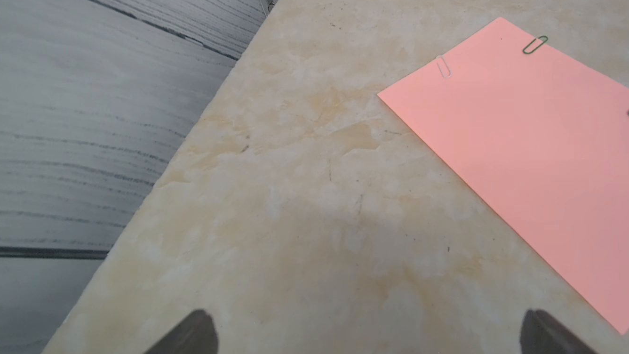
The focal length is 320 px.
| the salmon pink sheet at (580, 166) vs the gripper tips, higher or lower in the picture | higher |
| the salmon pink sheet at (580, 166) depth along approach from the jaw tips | 11.4 cm |
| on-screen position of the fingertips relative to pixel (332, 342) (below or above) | above |
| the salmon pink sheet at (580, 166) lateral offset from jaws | right by 14.3 cm |
